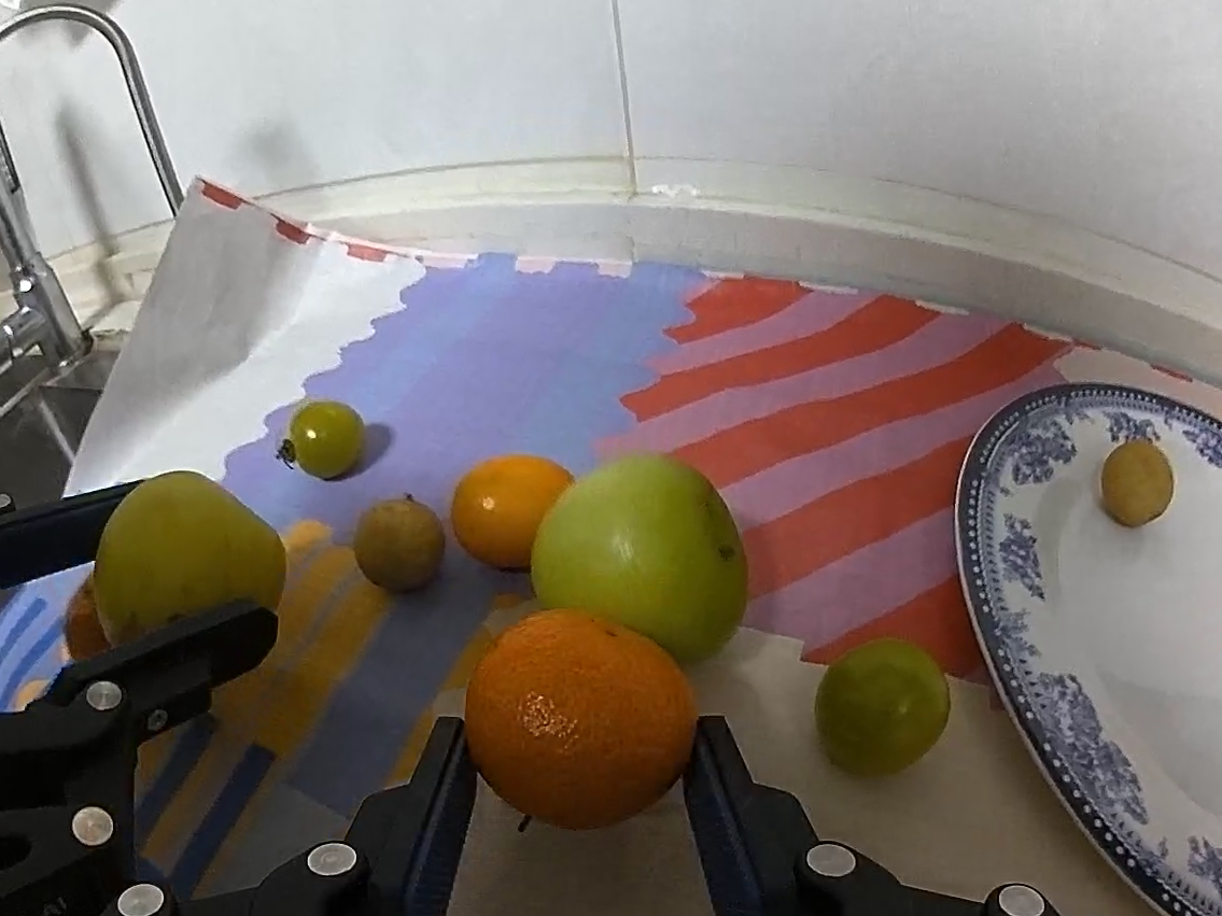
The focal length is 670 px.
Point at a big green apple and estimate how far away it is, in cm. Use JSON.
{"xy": [642, 557], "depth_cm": 12.5}
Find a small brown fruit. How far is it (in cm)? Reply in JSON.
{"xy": [1135, 483], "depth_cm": 15.5}
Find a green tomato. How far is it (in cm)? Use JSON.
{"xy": [324, 437], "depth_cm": 21.4}
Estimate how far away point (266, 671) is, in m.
0.171
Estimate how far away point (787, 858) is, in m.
0.077
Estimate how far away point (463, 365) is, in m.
0.269
